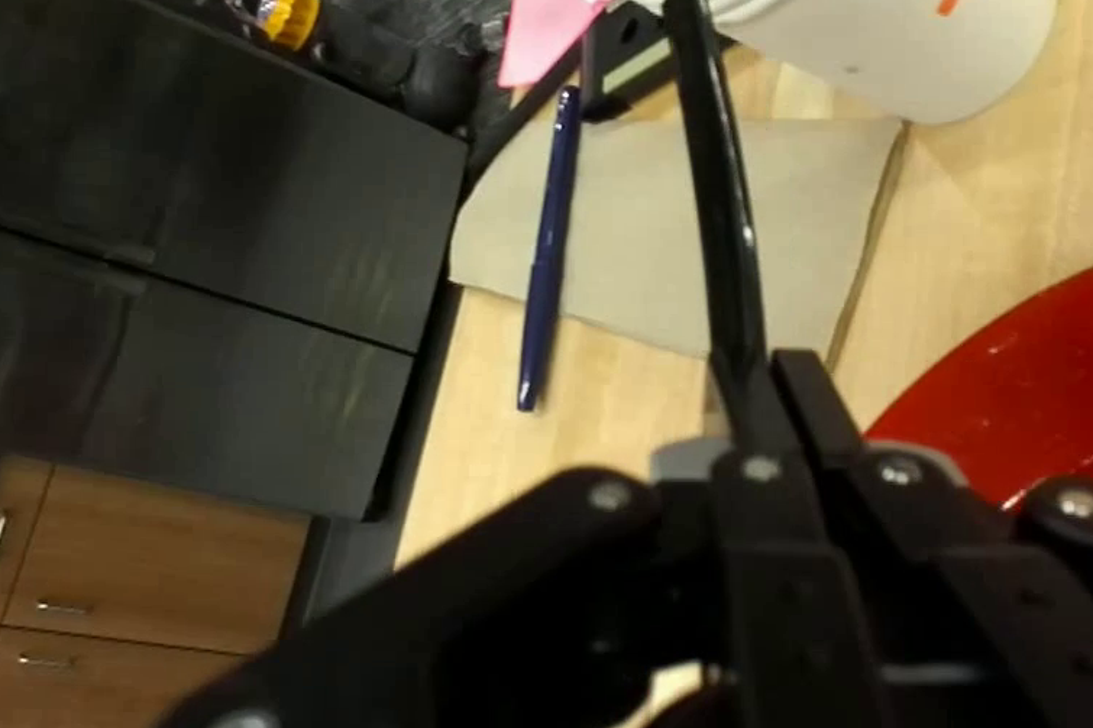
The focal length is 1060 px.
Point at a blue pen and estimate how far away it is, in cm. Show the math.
Position in the image: (563, 149)
Endpoints: (529, 410), (570, 86)
Span in the image = sqrt((570 - 529)^2 + (410 - 86)^2) = 327 px
True span: about 14.1 cm
Depth = focal length * true span / span in the image = 1060 * 14.1 / 327 = 45.7 cm
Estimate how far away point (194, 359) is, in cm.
225.2
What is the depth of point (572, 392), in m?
0.40
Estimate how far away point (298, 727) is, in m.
0.08
